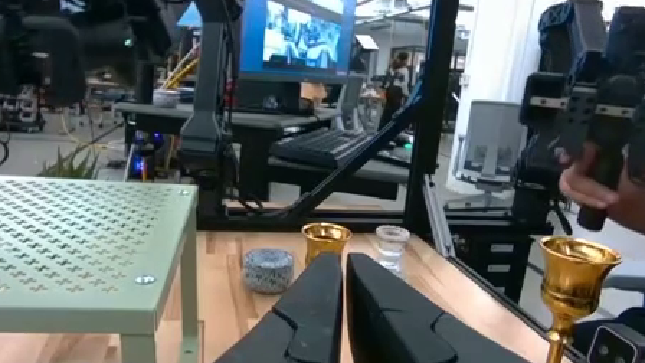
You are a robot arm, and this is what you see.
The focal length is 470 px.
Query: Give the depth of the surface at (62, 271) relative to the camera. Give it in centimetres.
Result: ~22.5 centimetres
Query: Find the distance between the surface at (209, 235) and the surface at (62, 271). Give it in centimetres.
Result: ~47.7 centimetres
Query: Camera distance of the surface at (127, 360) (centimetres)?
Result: ~20.6 centimetres
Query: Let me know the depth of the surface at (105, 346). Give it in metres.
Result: ~0.406 metres
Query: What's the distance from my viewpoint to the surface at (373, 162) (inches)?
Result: ~39.8 inches
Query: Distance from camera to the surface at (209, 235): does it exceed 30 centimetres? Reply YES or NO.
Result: YES
